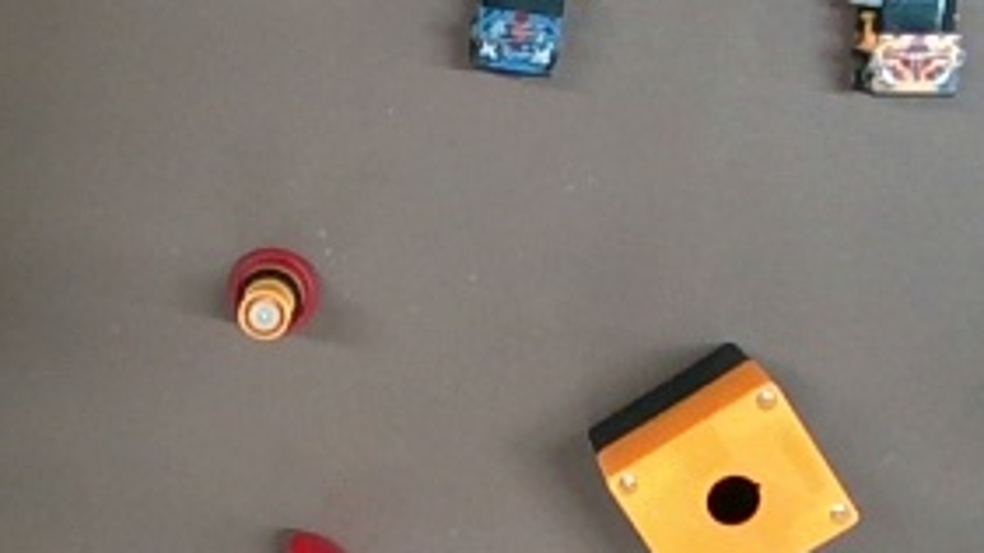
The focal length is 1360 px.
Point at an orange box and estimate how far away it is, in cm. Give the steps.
Position in the image: (716, 467)
Edges: (634, 531), (804, 426)
Apparent span = sqrt((804 - 634)^2 + (531 - 426)^2) = 200 px
True span: about 7.9 cm
Depth = focal length * true span / apparent span = 1360 * 7.9 / 200 = 53.7 cm
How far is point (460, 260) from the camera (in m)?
0.594
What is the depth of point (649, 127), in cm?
57.7
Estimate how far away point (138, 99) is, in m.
0.585
